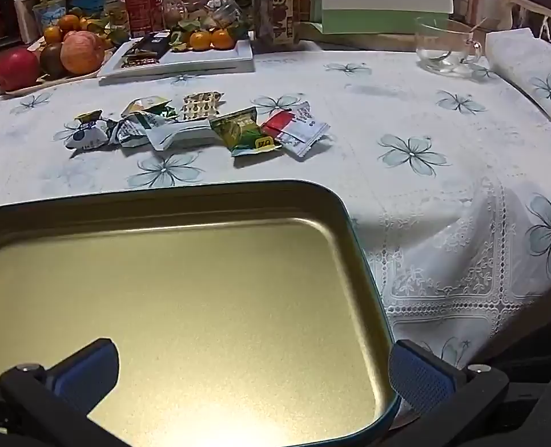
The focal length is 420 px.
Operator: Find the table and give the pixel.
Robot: (447, 218)
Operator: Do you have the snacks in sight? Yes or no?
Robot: yes
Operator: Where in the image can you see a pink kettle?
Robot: no pink kettle in this image
